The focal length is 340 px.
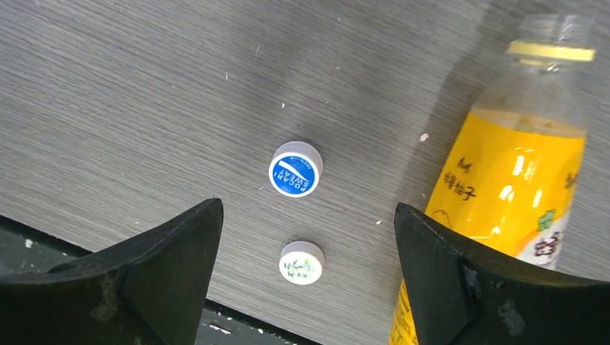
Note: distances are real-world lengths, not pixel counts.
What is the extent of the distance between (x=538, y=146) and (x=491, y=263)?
0.08 metres

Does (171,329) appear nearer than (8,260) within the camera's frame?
Yes

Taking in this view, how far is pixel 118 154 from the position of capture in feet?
0.72

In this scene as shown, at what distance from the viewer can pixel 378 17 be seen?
0.538 ft

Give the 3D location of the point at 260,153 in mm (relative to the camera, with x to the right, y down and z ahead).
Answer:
(-27, -12, 206)

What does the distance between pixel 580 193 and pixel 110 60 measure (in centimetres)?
28.0

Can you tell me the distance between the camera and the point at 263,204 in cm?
22.2

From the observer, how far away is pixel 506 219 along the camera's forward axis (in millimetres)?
144

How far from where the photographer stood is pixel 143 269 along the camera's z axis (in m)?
0.09

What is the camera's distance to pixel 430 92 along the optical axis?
6.93 inches

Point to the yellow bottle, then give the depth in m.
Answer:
(504,187), 0.141 m

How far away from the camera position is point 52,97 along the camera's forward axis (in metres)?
0.21

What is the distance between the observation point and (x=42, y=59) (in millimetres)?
198

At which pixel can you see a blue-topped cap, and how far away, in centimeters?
[296,169], 19.0 centimeters

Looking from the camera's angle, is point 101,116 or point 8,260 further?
point 8,260

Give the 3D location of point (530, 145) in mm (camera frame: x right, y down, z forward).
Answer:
(91, -11, 134)

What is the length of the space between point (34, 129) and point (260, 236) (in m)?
0.16

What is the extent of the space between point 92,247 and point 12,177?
0.237ft

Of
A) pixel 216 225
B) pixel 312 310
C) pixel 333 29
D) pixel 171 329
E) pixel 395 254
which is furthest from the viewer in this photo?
pixel 312 310
